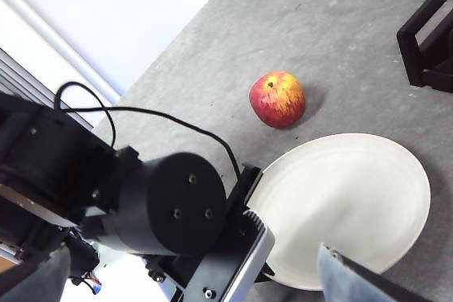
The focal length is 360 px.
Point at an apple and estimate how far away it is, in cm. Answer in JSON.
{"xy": [276, 99], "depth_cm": 47.9}
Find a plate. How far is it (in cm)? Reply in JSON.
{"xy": [348, 204], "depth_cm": 39.9}
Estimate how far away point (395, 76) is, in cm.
45.9
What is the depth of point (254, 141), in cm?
54.3
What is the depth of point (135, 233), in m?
0.201
